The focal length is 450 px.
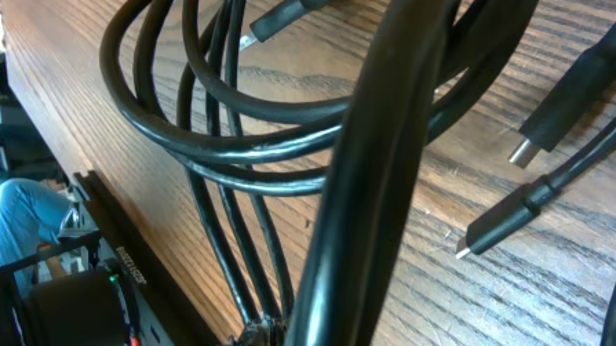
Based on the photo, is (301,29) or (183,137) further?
(301,29)

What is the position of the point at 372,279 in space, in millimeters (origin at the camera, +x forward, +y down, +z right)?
(46, 11, 7)

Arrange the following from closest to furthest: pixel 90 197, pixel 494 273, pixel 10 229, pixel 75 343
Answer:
pixel 494 273
pixel 75 343
pixel 90 197
pixel 10 229

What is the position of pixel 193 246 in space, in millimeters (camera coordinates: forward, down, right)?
(295, 49, -76)

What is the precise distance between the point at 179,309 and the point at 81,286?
6.8 cm

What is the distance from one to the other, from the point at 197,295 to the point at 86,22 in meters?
0.26

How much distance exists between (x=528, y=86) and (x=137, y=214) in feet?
1.04

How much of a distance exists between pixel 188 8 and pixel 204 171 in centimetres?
5.7

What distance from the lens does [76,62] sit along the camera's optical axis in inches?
16.44

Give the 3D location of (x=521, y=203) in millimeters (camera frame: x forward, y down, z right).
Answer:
(124, 8, 59)

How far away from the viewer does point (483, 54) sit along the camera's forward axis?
77 mm

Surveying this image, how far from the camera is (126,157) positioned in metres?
0.36

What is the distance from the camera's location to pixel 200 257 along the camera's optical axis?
0.951ft

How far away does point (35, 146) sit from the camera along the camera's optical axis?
10.383ft

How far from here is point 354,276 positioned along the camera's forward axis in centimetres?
4.4

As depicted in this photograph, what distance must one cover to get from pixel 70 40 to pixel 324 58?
0.34m

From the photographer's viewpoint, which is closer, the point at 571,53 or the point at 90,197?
the point at 571,53

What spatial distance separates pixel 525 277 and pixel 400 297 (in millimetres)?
50

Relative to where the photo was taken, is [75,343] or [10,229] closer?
[75,343]

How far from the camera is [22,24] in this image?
0.56 m

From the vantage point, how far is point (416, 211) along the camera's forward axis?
159mm

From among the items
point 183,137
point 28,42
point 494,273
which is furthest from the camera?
point 28,42

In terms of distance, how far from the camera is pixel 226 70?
14.5 cm
